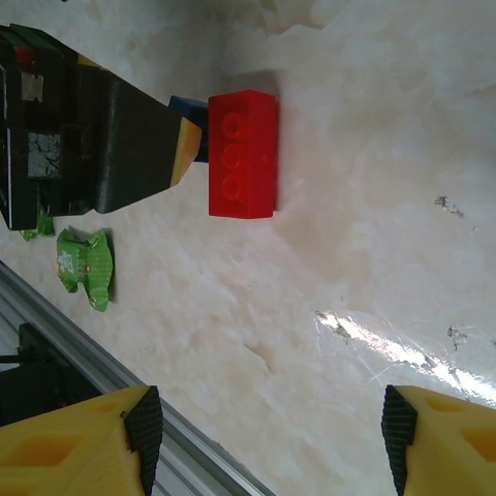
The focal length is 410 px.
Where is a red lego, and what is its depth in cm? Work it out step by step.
Pixel: (244, 116)
Edge pixels: (243, 91), (243, 218)
Size in the image = 218 - 91 = 127 px
Actual size ≈ 6.3 cm
Depth = focal length * actual size / size in the image = 410 * 6.3 / 127 = 20.3 cm
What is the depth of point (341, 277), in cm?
20.4
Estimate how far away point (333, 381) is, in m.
0.21
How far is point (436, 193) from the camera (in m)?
0.17
